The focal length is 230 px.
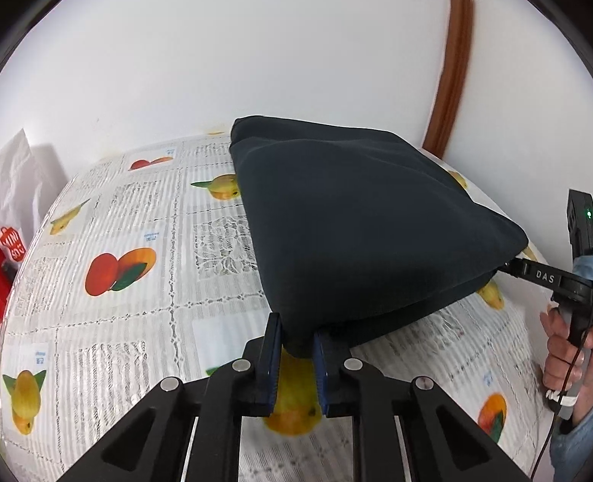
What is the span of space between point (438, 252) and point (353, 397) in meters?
0.11

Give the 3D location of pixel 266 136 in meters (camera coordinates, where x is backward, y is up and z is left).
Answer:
(-0.311, 0.152, 0.042)

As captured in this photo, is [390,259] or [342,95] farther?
[342,95]

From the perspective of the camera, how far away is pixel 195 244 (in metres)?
0.19

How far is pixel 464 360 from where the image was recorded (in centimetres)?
12.7

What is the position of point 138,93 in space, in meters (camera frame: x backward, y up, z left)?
(-0.291, 0.280, 0.288)

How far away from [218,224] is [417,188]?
185 mm

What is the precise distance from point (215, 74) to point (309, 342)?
17.82 inches

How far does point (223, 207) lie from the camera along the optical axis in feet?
0.76

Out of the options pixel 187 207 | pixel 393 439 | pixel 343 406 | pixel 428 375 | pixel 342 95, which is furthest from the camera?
pixel 342 95

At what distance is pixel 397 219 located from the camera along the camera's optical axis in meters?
0.15

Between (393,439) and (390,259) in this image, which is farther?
(390,259)

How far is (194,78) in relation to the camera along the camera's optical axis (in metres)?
0.32

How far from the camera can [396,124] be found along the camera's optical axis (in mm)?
531

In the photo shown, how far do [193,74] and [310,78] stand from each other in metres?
0.23

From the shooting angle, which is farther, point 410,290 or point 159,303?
point 159,303

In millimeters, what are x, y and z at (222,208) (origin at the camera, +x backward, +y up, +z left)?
(-231, 34, 76)

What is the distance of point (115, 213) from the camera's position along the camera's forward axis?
211 millimetres

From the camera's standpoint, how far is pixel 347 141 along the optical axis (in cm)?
28.9

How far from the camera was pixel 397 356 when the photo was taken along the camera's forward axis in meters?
0.13

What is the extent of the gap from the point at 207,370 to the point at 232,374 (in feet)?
0.21

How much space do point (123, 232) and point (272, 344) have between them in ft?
0.67

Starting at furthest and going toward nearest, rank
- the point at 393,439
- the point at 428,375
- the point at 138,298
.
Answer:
the point at 138,298 > the point at 428,375 > the point at 393,439
